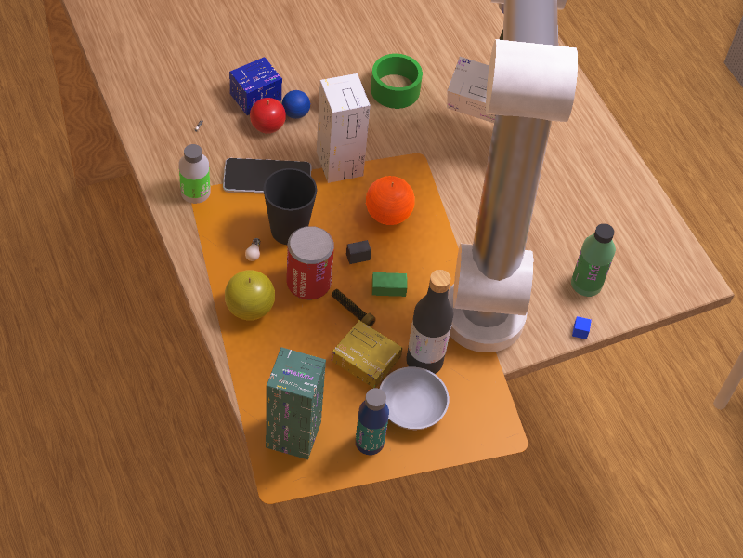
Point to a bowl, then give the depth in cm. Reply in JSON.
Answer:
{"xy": [415, 398], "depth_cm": 211.8}

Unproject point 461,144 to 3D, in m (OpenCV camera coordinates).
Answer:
(0.161, -0.241, 2.427)

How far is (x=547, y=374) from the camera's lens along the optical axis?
10.004 feet

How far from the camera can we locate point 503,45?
1.85m

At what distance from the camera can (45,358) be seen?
298.5 cm

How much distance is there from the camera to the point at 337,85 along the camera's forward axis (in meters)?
2.24

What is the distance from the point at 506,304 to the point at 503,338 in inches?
3.46

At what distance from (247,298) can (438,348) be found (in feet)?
1.02

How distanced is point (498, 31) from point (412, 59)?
0.724 feet

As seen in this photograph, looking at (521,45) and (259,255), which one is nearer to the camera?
(521,45)

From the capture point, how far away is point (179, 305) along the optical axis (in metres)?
3.09

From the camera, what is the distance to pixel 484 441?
2088 millimetres

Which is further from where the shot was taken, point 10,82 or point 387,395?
point 10,82

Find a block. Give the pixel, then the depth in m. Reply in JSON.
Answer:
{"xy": [358, 252], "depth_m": 2.238}

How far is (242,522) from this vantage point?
2.80 metres

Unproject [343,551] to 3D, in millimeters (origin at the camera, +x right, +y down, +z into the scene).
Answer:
(-58, 560, 2774)

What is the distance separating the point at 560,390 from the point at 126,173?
116.7 centimetres

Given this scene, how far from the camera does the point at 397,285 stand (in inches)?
87.04
